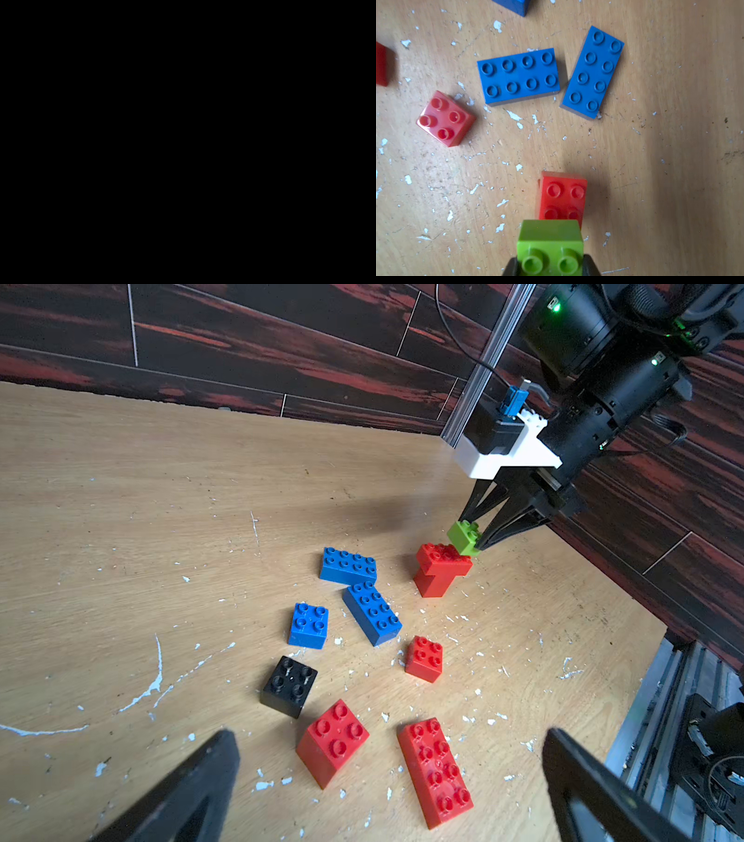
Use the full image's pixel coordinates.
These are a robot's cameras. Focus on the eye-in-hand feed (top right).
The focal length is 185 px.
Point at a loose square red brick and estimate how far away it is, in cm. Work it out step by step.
Location: (445, 119)
Opposite edges: (434, 137), (457, 104)
Apparent span = sqrt((457 - 434)^2 + (137 - 104)^2) = 40 px
True span ≈ 3.1 cm
Distance from the camera = focal length * true span / apparent span = 185 * 3.1 / 40 = 14.3 cm
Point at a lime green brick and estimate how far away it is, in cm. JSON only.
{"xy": [549, 237], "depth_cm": 8.4}
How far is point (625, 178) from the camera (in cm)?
19.1
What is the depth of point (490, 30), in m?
0.16
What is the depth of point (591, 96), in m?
0.16
